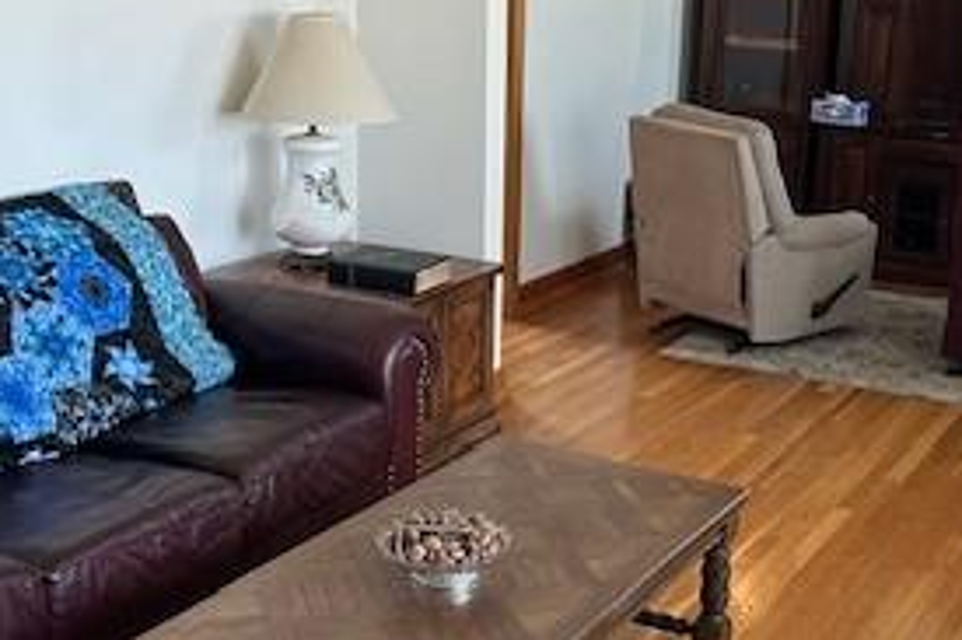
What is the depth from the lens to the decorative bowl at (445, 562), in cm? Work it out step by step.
Opposite edges: (391, 520), (480, 587)
Real size parallel to the image plane ~ 20.2 cm
Size in pixels = sqrt((480 - 391)**2 + (587 - 520)**2) = 111 px
Focal length ~ 1560 px
Depth = focal length * real size / size in pixels = 1560 * 20.2 / 111 = 283.9 cm
